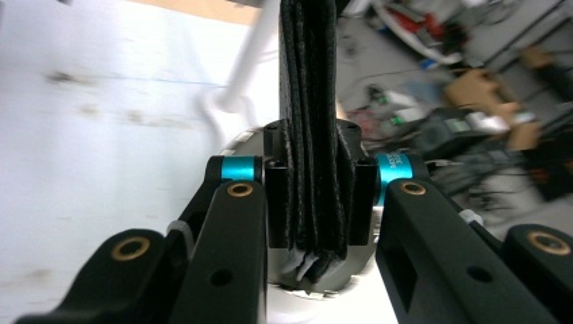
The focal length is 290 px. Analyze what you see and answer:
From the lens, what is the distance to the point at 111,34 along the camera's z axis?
0.322 metres

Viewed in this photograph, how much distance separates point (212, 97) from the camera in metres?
0.323

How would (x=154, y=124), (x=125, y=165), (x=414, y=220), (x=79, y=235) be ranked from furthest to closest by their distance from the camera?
(x=154, y=124), (x=125, y=165), (x=79, y=235), (x=414, y=220)

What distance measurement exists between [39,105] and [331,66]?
0.894 ft

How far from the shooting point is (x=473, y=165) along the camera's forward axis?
4.619 feet

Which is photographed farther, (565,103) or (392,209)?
(565,103)

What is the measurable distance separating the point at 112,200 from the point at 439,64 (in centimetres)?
317.3

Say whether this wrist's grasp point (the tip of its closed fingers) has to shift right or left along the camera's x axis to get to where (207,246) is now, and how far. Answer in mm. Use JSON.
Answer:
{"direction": "left", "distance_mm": 24}

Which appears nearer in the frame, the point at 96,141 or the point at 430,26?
the point at 96,141

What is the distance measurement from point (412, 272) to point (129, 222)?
0.727 ft

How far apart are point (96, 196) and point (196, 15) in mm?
298

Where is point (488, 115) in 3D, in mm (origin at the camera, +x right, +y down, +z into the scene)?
(1032, -236, 1488)

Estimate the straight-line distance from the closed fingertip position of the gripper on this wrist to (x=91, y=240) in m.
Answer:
0.186

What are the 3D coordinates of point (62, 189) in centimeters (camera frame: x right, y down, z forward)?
(-16.8, 2.1, 22.0)

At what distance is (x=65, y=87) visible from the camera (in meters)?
0.265

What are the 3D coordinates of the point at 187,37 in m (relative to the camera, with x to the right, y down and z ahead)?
(-0.128, -0.161, 0.377)

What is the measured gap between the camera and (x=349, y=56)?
6.882 ft

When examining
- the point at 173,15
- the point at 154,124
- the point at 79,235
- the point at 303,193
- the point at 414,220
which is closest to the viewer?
the point at 414,220

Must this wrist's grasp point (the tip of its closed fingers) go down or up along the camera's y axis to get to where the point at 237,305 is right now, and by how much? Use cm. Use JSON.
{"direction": "down", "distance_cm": 1.6}

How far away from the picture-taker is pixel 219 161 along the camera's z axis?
93 millimetres

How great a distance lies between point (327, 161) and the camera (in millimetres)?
92

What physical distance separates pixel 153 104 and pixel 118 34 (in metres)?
0.105

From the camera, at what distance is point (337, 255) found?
9.6 cm

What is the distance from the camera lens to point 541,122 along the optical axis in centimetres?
230.6

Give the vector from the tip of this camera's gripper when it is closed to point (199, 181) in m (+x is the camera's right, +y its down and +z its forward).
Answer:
(-0.090, 0.012, 0.162)

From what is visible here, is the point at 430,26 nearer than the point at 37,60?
No
